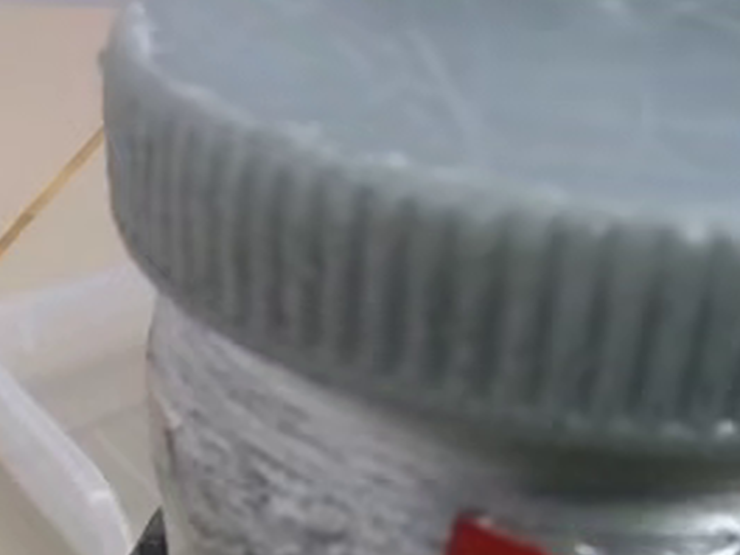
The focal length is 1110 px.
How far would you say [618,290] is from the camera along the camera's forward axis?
0.049 m

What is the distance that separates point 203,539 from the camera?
0.057 meters

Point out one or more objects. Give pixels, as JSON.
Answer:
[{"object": "box", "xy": [54, 419]}]

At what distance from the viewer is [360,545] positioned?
55mm

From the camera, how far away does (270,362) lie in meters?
0.055

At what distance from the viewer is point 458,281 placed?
5.1 centimetres

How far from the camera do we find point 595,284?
0.161 ft

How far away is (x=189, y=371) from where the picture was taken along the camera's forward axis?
0.190ft
